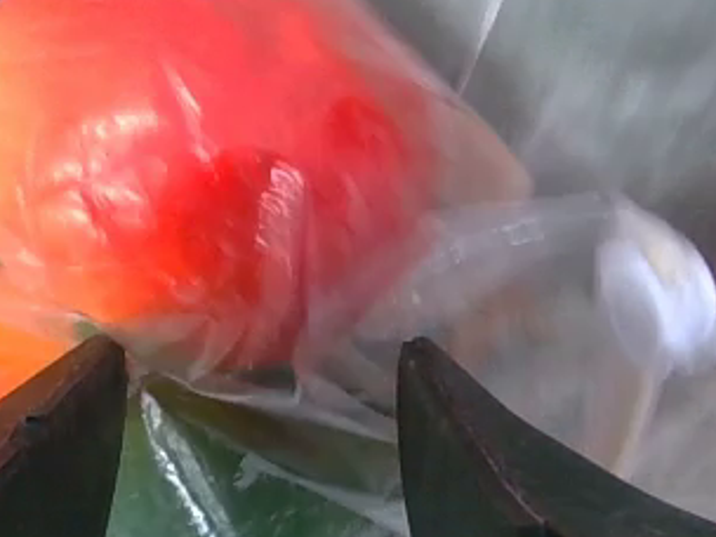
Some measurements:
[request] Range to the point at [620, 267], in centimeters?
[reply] ~16.9 cm
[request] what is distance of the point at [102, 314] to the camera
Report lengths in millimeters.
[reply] ~144 mm
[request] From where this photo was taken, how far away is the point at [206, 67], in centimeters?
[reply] ~13.8 cm
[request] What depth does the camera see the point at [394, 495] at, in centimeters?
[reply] ~16.2 cm
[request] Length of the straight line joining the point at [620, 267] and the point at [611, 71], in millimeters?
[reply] ~39 mm
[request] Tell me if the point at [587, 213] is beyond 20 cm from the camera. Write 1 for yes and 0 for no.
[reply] 0
